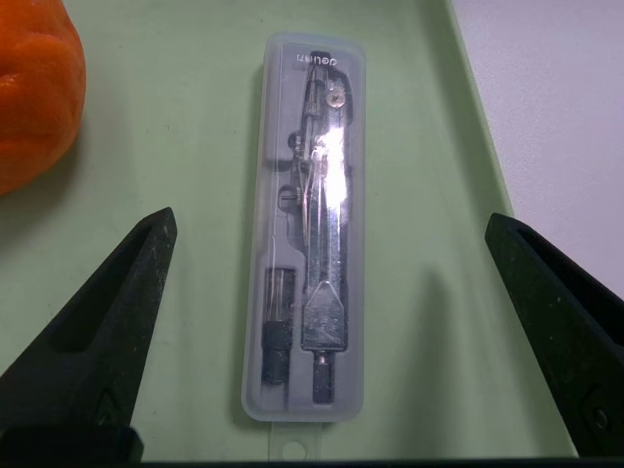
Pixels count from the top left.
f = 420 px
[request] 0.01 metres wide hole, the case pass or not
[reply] no
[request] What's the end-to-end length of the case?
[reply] 0.129 metres
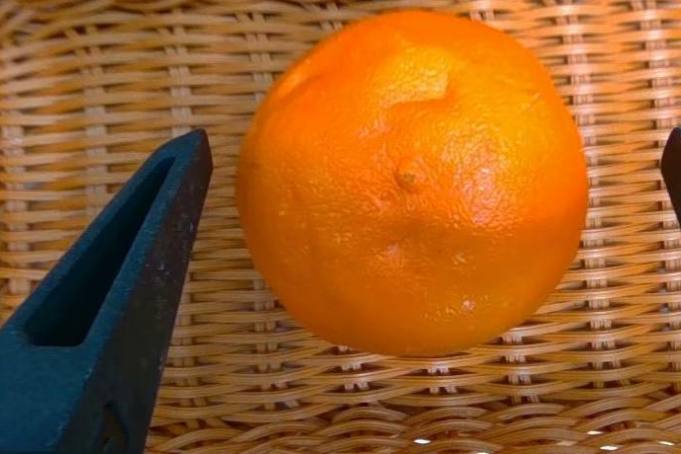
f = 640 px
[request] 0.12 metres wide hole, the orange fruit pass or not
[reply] yes
